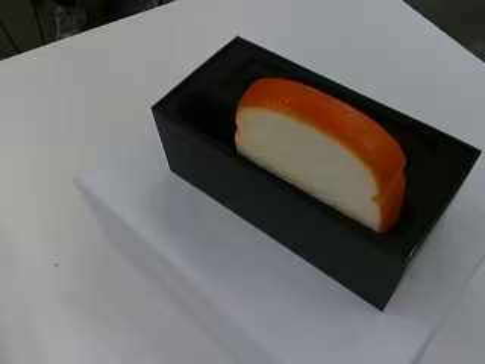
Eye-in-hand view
Sanity check: how long is the black holder at (287, 220) really? I need it in meters.
0.191m
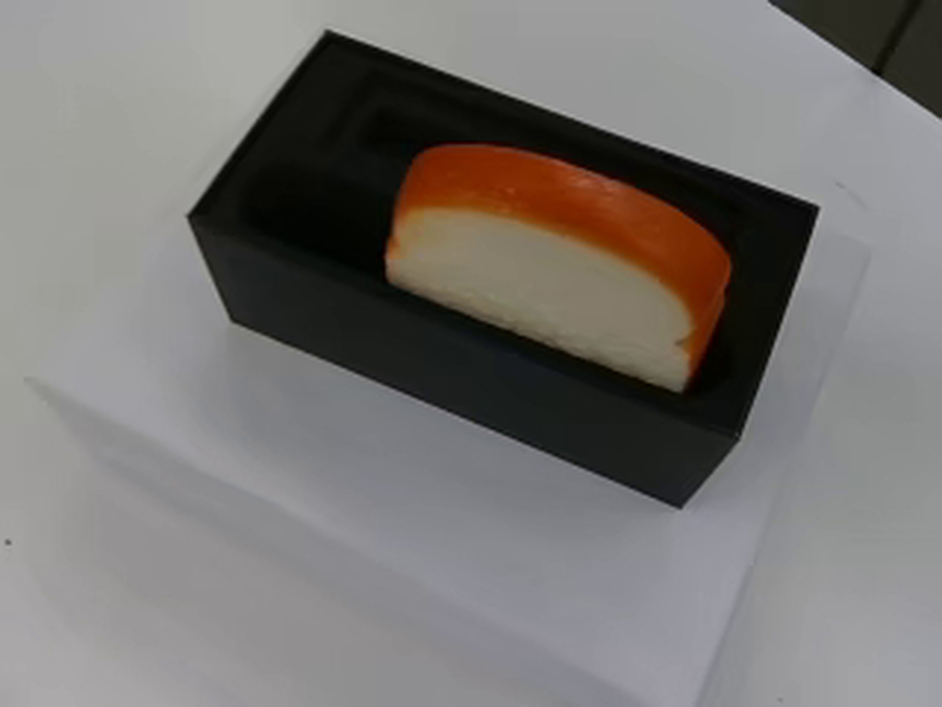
Sanity check: how long is the holder at (487, 378) really? I need it in meters.
0.189m
